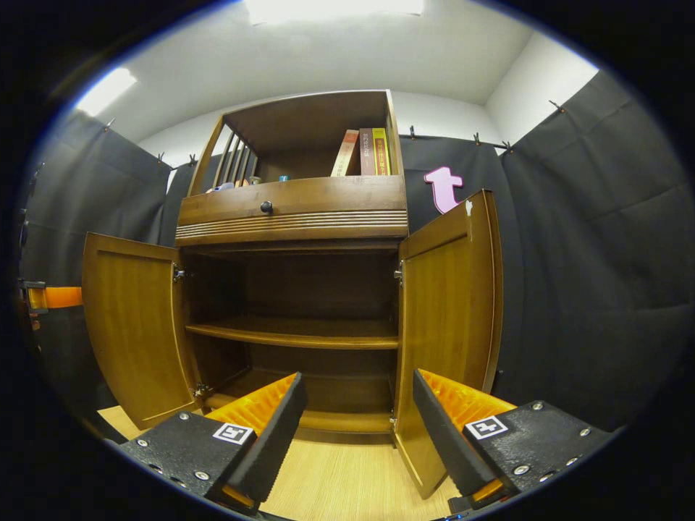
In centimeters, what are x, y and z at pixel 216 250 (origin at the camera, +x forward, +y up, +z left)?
(50.9, 3.1, 32.6)

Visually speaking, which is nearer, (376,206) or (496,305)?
(496,305)

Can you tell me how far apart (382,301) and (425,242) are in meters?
0.573

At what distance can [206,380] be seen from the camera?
1.806 ft

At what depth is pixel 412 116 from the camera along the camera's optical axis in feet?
5.900

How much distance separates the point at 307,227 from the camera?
1.560 ft

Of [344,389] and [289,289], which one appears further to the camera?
[289,289]

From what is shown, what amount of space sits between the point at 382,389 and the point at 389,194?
2.456 ft

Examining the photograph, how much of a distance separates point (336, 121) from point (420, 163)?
540 mm

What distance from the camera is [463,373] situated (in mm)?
188

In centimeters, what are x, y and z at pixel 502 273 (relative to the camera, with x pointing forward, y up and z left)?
(15.9, -1.1, -12.6)

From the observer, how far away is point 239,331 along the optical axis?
52.7 cm

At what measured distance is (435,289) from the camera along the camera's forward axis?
291 millimetres

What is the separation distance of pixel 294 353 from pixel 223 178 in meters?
0.870

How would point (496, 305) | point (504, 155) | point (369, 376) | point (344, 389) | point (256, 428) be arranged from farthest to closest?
point (504, 155) > point (369, 376) > point (344, 389) > point (496, 305) > point (256, 428)

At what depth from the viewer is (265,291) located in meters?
0.904

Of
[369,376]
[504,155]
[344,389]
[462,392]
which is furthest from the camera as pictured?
[504,155]

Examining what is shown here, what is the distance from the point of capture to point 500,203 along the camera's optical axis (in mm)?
981

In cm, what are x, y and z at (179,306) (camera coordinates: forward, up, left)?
(50.2, -13.9, 46.2)

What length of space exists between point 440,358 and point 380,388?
623 mm

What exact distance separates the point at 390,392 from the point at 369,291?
44.3cm

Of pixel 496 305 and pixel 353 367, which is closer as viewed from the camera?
pixel 496 305

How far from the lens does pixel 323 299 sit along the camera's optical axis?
2.894 feet
